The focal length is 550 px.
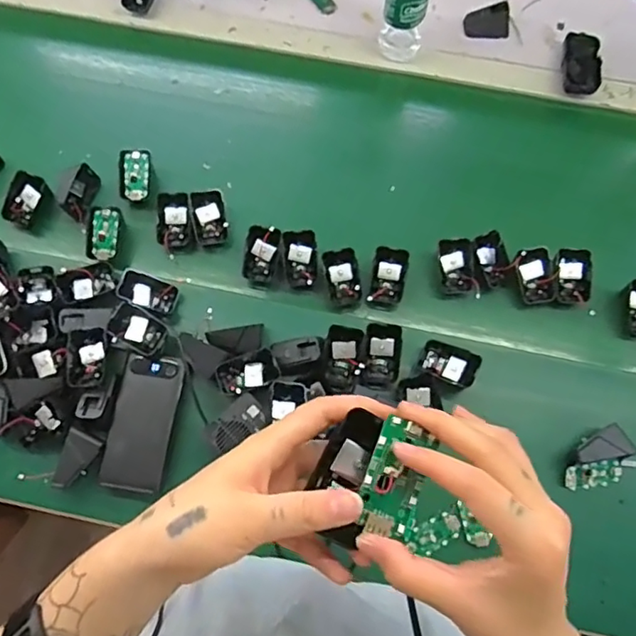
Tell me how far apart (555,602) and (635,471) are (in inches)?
17.58

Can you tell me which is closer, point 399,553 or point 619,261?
point 399,553

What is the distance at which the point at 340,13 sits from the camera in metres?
0.889

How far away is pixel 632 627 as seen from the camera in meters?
0.615

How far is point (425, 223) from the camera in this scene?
2.809ft

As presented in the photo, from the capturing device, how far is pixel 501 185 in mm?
886

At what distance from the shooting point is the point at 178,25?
0.875 m

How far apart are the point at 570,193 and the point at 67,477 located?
0.806 metres

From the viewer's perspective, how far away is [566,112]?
0.831m

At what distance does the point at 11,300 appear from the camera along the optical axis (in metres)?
0.651

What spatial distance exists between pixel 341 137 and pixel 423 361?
0.373m

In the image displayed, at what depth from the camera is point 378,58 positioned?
33.34 inches

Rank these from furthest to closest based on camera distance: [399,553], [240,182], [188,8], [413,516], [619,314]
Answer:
1. [188,8]
2. [240,182]
3. [619,314]
4. [413,516]
5. [399,553]

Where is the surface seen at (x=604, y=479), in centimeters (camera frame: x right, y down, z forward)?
(33.1, 18.7, 63.8)

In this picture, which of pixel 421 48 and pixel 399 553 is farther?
pixel 421 48

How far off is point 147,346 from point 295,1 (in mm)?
617

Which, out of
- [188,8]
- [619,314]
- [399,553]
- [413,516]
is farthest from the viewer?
[188,8]

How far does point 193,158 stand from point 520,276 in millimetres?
475

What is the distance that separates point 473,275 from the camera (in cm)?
71.0

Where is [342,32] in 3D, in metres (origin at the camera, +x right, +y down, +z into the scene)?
(0.039, -0.451, 0.872)

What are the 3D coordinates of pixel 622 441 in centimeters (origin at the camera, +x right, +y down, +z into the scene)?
(34.4, 13.9, 62.4)

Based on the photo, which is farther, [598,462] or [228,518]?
[598,462]

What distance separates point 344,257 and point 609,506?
0.424m
